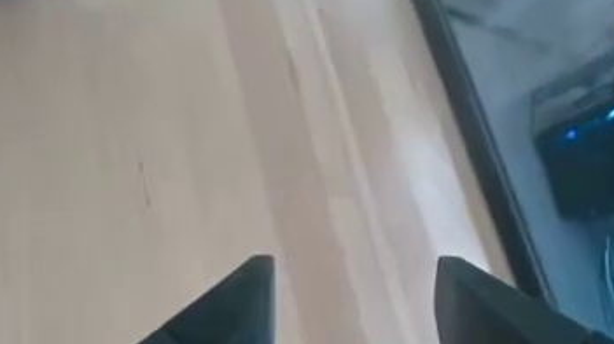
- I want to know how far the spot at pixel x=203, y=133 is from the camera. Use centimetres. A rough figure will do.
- 31 cm
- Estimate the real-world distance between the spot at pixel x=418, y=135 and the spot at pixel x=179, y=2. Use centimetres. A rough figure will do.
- 22 cm
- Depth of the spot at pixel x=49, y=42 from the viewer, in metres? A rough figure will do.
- 0.27 m
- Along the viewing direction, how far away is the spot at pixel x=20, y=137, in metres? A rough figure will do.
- 0.24 m
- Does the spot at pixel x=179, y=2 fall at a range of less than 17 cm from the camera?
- No
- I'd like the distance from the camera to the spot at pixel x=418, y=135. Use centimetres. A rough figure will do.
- 46 cm
